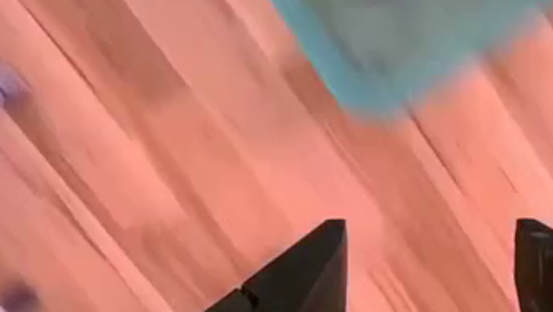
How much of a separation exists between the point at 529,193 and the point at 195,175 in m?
0.187

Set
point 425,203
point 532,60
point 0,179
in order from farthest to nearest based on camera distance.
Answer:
point 0,179 > point 425,203 > point 532,60

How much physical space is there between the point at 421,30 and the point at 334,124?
69 mm

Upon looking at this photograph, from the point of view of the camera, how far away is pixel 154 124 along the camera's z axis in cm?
30.8

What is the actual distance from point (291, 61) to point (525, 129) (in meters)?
0.133

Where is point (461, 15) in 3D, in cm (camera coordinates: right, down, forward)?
(9.7, -7.5, 26.9)

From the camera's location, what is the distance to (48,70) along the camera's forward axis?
1.019 ft

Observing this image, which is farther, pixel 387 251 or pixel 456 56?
pixel 387 251

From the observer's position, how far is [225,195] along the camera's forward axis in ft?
1.017

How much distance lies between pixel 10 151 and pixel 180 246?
0.343ft

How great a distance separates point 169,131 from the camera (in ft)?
1.007

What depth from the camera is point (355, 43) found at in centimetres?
28.1

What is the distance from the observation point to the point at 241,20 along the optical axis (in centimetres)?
28.8

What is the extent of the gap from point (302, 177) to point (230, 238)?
5.5cm

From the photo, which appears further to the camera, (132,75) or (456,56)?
(132,75)

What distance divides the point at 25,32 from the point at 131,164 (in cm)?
8.6

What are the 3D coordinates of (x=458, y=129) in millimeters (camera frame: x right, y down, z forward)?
(99, -15, 281)

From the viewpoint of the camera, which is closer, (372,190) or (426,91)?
(426,91)

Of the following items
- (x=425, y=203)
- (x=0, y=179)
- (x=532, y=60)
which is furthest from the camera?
(x=0, y=179)

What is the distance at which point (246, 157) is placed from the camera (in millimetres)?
304

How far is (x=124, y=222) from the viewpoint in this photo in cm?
32.2

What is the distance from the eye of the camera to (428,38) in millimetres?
274

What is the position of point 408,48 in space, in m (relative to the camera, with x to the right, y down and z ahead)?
(0.071, -0.057, 0.277)
